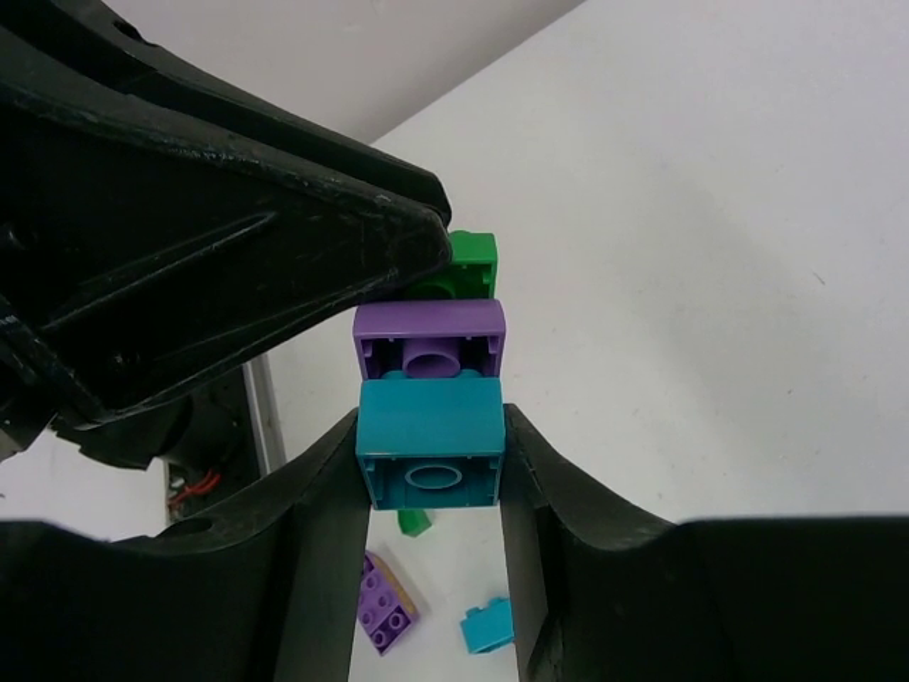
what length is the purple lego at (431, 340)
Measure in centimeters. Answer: 3.3 cm
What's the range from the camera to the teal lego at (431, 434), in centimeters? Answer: 12.4 cm
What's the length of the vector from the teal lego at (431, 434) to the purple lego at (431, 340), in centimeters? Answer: 2.2 cm
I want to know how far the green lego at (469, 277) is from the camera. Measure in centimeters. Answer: 13.3 cm
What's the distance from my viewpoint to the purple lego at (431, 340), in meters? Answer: 0.130 m
